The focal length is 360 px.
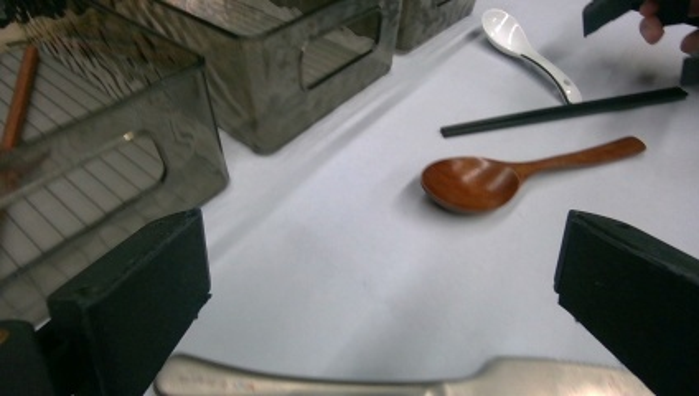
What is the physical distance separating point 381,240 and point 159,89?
0.12m

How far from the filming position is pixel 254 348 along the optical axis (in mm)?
151

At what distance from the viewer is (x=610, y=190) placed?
230mm

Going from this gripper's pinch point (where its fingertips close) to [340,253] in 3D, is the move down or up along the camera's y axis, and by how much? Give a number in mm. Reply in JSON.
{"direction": "down", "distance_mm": 21}

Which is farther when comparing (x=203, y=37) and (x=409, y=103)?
(x=409, y=103)

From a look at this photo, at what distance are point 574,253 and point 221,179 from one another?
0.17 meters

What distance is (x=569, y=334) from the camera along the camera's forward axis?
0.542ft

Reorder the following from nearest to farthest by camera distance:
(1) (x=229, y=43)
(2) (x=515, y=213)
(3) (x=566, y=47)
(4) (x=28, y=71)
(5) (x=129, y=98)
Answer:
(5) (x=129, y=98) → (1) (x=229, y=43) → (2) (x=515, y=213) → (4) (x=28, y=71) → (3) (x=566, y=47)

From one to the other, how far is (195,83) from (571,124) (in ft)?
0.88

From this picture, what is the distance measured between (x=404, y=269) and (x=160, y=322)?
0.13m

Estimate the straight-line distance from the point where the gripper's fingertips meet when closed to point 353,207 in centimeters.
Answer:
9.3

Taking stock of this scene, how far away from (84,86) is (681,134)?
451 millimetres

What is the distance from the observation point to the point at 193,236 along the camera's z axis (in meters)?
0.08

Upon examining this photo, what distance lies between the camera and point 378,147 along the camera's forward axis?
240mm

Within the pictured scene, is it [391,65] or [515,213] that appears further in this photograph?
[391,65]

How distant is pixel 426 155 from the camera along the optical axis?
0.24m

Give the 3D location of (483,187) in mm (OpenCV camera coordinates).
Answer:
(77, -6, 206)

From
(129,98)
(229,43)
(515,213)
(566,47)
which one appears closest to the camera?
(129,98)

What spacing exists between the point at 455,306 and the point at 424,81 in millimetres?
197

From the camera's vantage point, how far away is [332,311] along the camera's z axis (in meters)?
0.17

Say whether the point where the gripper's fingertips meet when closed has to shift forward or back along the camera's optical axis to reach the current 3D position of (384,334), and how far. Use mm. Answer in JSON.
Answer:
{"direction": "forward", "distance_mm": 46}

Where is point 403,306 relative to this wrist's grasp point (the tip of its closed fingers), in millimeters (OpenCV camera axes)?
(16, 43, 55)

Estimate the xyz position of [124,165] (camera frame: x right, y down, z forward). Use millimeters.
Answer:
(-135, -19, 212)

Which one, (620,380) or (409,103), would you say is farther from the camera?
(409,103)

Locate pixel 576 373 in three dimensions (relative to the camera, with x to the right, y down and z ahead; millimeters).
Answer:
(95, 73, 148)

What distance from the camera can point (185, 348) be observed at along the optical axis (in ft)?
0.49

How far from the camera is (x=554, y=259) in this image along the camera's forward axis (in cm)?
19.2
